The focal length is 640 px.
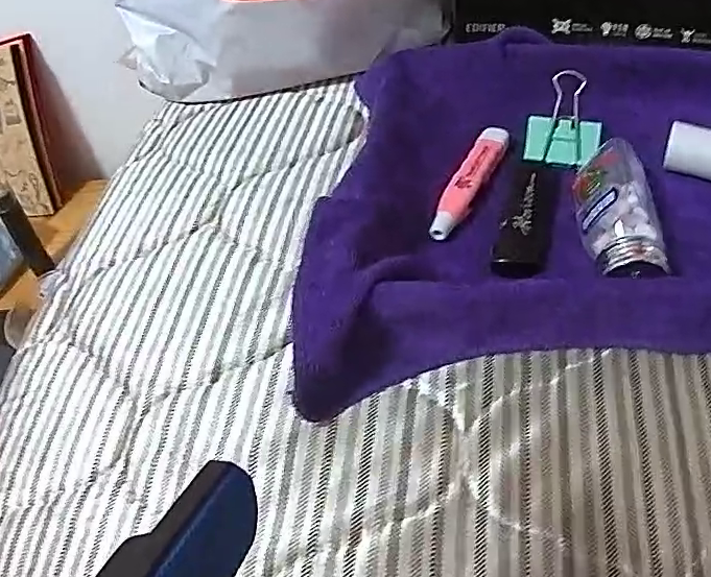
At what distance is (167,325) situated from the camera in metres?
0.325

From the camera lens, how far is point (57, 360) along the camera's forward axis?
32.3cm

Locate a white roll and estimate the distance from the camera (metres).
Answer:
(697,148), 0.304 metres

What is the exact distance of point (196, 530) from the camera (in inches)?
3.66

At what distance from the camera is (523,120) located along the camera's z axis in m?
0.377

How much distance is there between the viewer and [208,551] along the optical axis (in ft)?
0.312

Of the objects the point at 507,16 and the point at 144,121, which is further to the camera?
the point at 144,121

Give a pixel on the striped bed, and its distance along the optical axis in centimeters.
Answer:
(534, 552), 21.2 centimeters

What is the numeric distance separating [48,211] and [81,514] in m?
0.569

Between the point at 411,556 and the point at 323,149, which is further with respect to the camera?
the point at 323,149

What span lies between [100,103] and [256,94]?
335 mm

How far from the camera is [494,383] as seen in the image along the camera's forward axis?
26.5 centimetres

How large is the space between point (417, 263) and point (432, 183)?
7.0cm

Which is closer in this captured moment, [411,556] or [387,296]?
[411,556]

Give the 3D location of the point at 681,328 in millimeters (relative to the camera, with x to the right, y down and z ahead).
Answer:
(136, 17, 244)

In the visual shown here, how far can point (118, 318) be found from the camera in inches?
13.18

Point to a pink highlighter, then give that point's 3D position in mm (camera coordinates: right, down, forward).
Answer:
[468, 182], at (58, -56, 329)

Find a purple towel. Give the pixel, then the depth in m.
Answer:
(638, 302), 0.241 m

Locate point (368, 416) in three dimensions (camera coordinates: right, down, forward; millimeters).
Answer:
(4, 54, 266)

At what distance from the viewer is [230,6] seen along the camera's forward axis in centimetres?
38.6

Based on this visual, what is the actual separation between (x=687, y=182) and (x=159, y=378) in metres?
0.299
